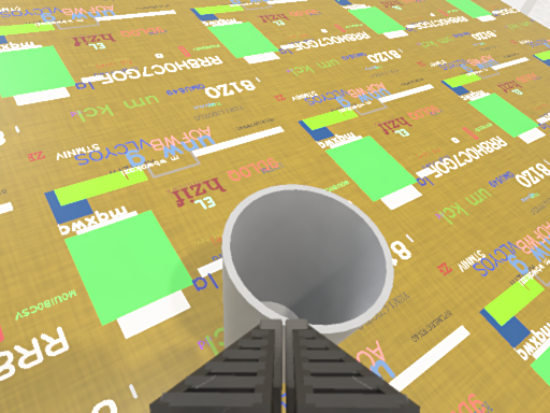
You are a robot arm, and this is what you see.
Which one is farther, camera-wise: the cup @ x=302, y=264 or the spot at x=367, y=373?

The cup @ x=302, y=264.

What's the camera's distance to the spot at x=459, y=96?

0.450 m.

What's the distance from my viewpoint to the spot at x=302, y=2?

0.525 m.

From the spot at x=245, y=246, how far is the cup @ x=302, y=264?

0.038 m.

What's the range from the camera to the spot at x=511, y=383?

0.242 m.

